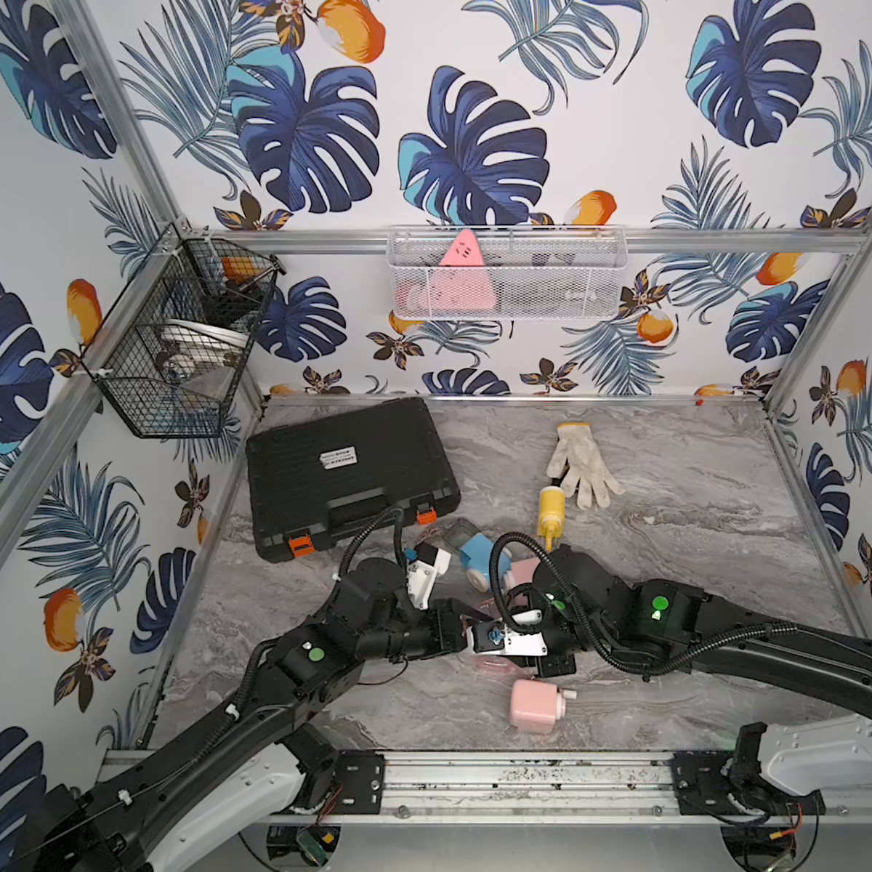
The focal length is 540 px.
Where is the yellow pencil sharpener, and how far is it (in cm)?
(551, 519), 95.8 cm
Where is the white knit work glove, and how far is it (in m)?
(587, 472), 1.082 m
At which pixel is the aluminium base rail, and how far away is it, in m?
(604, 788), 0.773 m
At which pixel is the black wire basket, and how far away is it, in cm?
(176, 361), 84.4 cm
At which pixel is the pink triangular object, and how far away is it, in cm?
(461, 281), 92.3 cm
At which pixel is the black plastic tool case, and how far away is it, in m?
(316, 479), 1.015 m
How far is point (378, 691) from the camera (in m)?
0.846
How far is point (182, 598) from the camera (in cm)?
98.5
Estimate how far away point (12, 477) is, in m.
0.610
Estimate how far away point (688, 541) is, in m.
1.014
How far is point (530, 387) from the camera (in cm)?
126.7
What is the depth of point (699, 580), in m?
0.967
